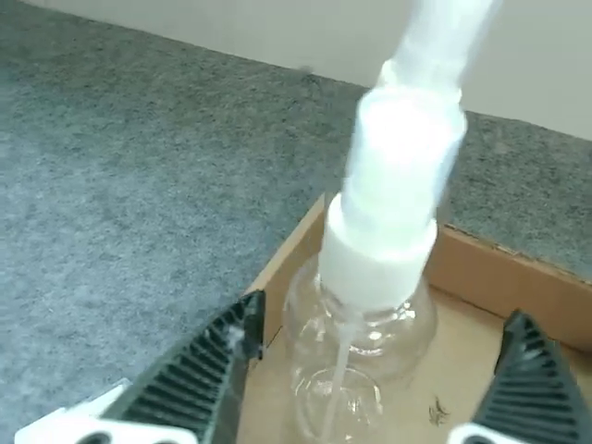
does the capped bottle near (382,250) exceed 4 cm in distance from the camera
Answer yes or no.
yes

How far does the spot at pixel (259,363) lie from the point of view of this shot? Reply in plain English.
18.7 cm or so.

depth check: the spot at pixel (212,84) beyond the spot at pixel (101,158)? Answer yes or no.
yes

Along the viewing direction, how far away is the spot at pixel (94,24)? Reply in plain English.
40.9 cm.

I'd like the distance from the camera to the spot at pixel (44,142). Reply in plain English.
It's 29.4 cm away.

